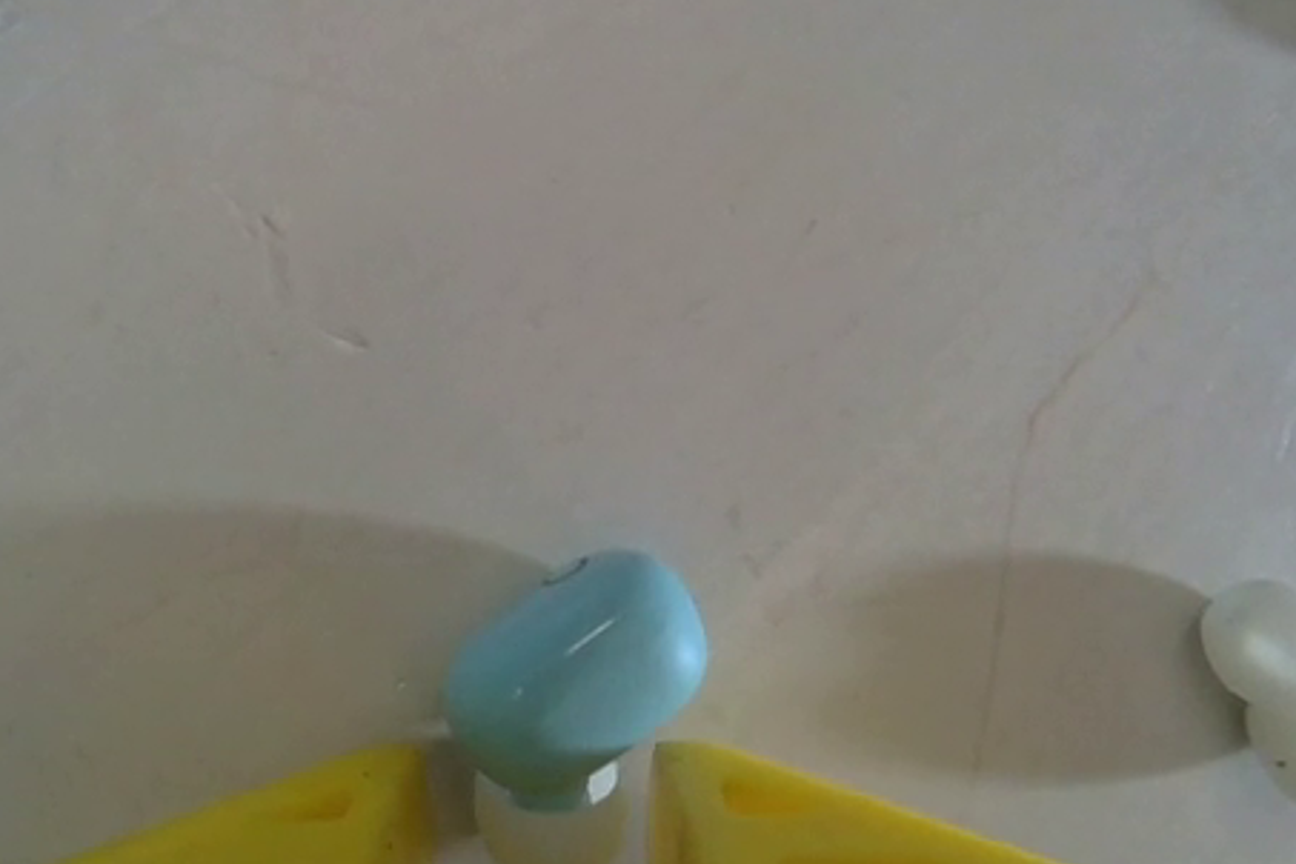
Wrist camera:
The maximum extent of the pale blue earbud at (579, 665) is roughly 27 mm.
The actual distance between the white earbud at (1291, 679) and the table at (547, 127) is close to 84 mm.
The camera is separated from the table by 95 mm.
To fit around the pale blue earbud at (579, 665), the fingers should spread 16 mm.
